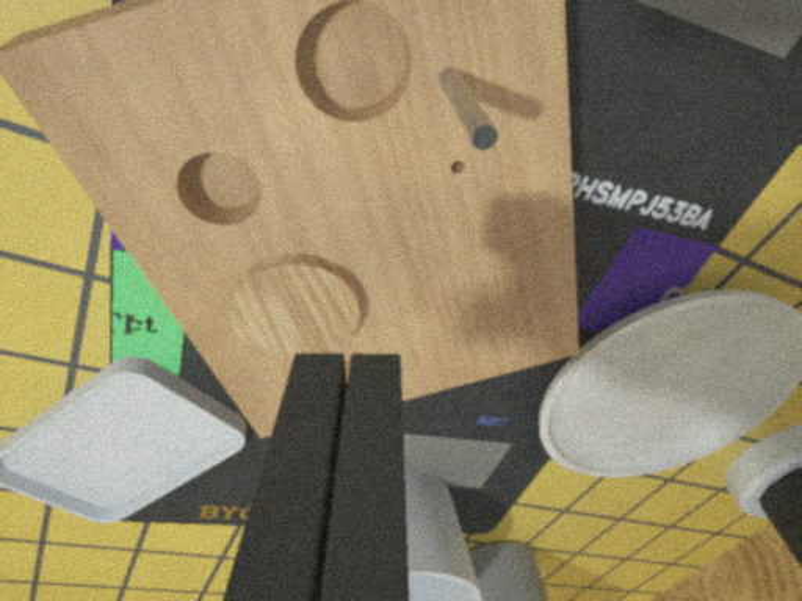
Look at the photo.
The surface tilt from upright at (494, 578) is 0°.
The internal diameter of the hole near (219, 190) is 2.6 centimetres.
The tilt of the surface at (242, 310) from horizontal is 0°.
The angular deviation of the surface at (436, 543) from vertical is 4°.
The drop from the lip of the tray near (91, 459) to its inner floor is 0.8 centimetres.
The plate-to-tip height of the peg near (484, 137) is 4.3 centimetres.
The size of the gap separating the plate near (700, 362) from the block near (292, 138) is 1.0 centimetres.
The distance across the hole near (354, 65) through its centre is 3.4 centimetres.
